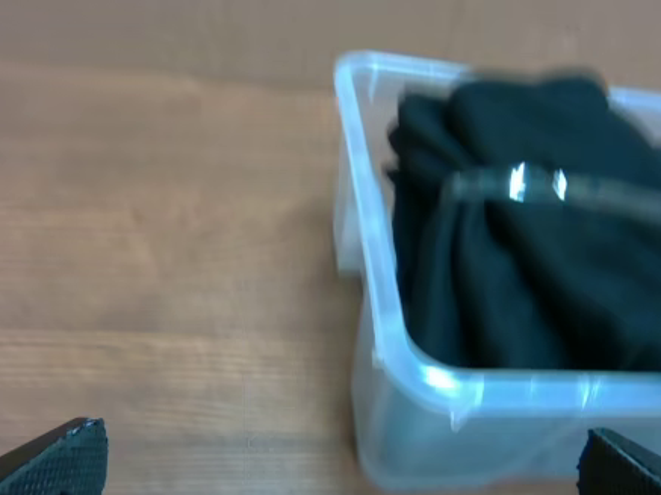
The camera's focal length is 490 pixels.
**How much further along its pointing direction must the tool tip go to reach the level of the container near 462,429 in millimeters?**
87 mm

**aligned with the container near 462,429 within 50 mm?**
no

